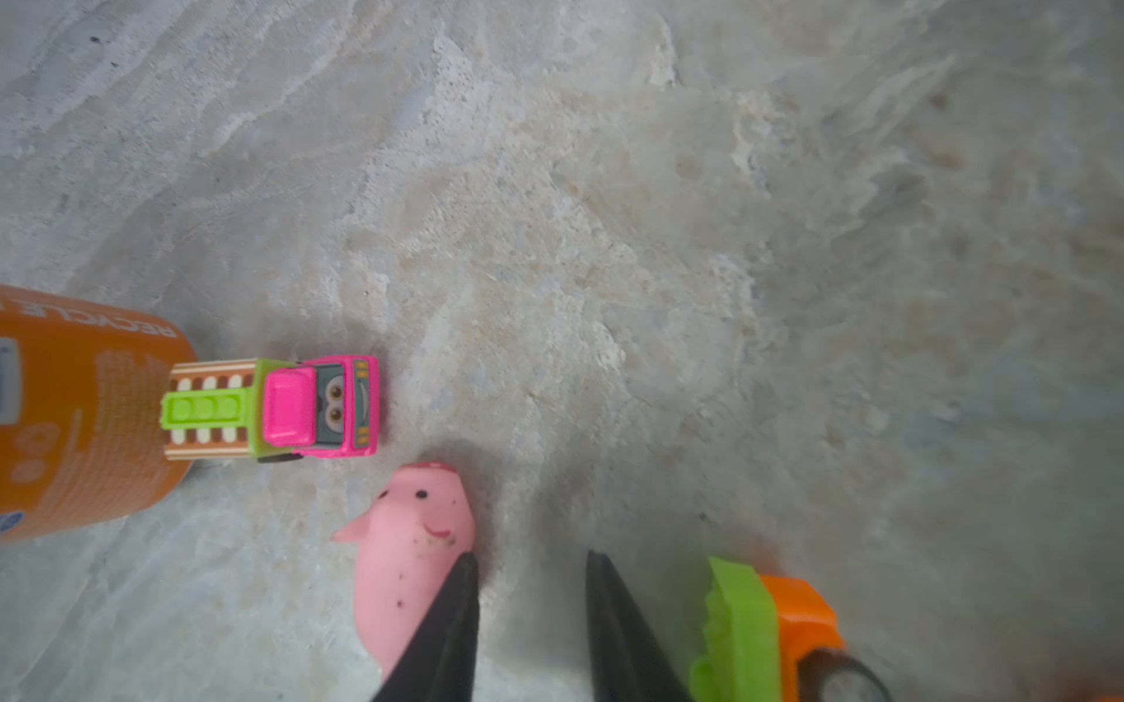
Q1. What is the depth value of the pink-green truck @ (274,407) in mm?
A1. around 108 mm

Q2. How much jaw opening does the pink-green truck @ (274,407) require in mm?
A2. around 27 mm

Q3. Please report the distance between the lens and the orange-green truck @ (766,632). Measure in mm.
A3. around 84 mm

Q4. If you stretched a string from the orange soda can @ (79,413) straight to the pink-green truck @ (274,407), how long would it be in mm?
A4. around 49 mm

